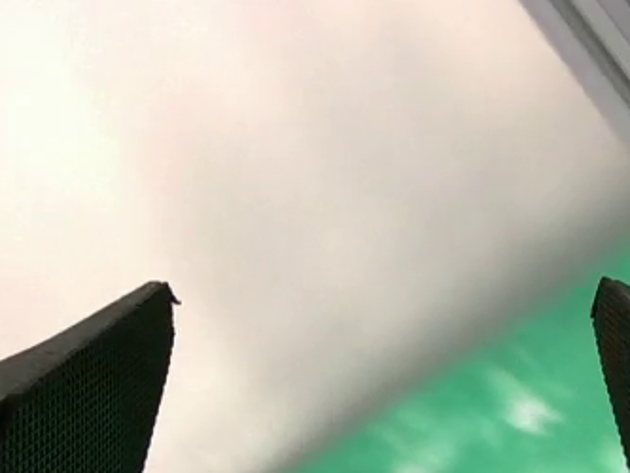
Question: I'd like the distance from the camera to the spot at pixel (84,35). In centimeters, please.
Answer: Roughly 37.0 cm.

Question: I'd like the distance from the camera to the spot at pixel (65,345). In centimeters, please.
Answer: Roughly 11.7 cm.

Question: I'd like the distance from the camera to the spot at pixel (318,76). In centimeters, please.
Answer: Roughly 34.5 cm.

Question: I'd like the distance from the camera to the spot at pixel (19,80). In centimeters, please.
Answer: Roughly 37.5 cm.

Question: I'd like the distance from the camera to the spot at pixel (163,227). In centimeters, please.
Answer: Roughly 35.5 cm.

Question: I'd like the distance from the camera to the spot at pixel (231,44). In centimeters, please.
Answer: Roughly 35.5 cm.

